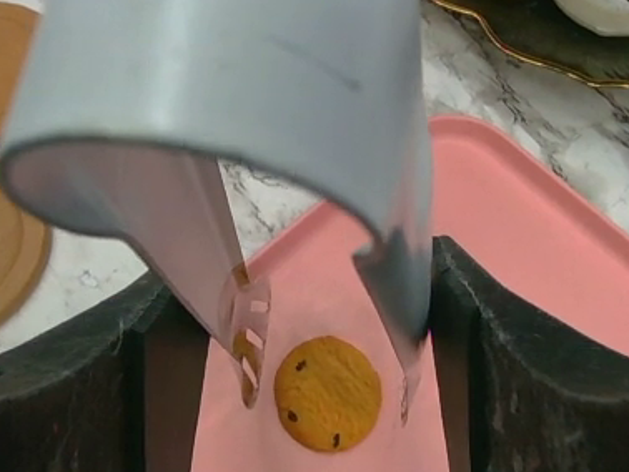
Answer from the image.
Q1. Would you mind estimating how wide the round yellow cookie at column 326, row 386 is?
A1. about 4.1 centimetres

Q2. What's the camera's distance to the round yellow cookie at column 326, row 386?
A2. about 25.6 centimetres

